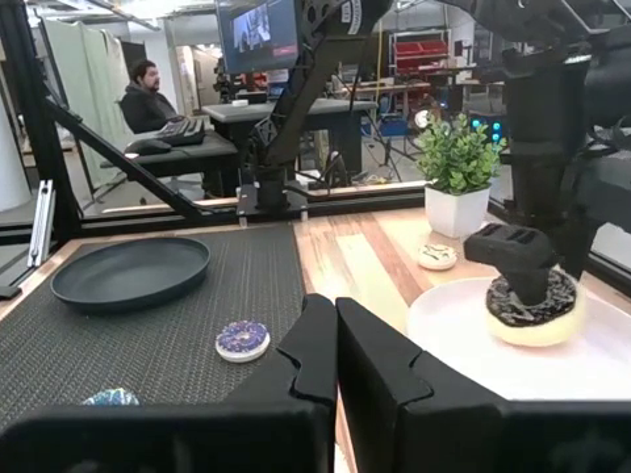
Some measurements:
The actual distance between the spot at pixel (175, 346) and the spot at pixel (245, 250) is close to 237 mm.
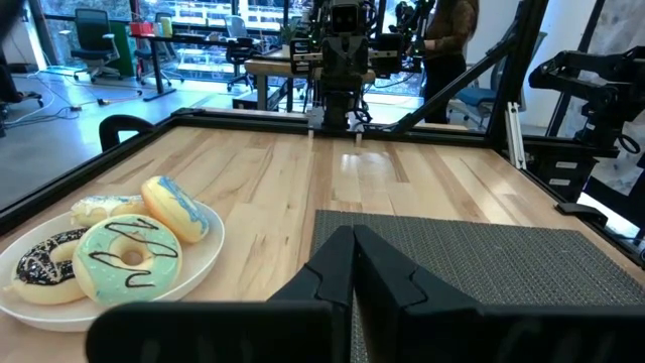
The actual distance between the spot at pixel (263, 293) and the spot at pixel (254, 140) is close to 441 mm.
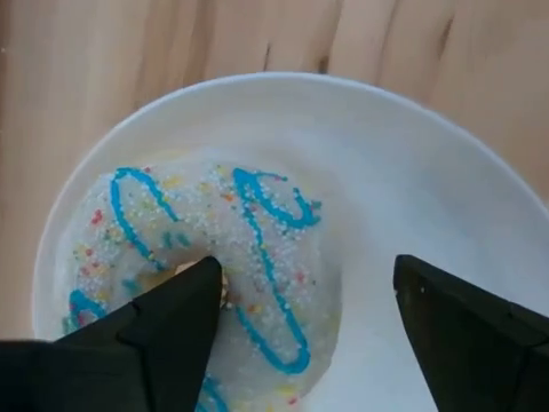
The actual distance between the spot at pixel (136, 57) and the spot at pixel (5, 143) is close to 72 mm.
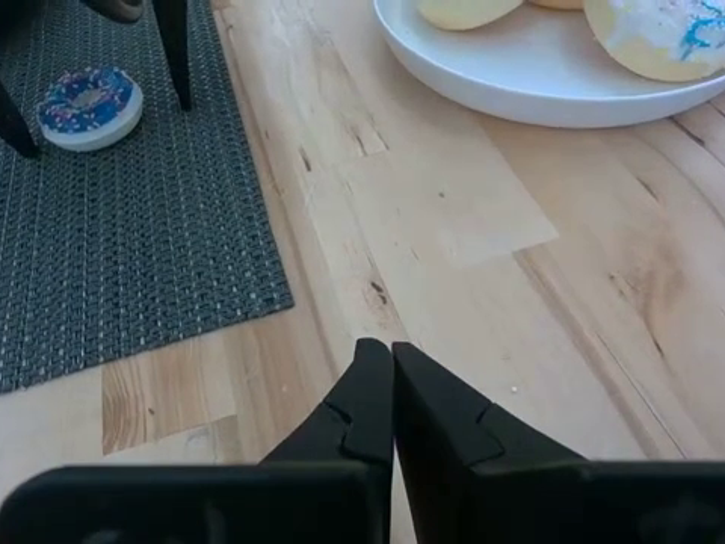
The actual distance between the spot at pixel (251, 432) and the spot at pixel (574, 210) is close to 145 mm.
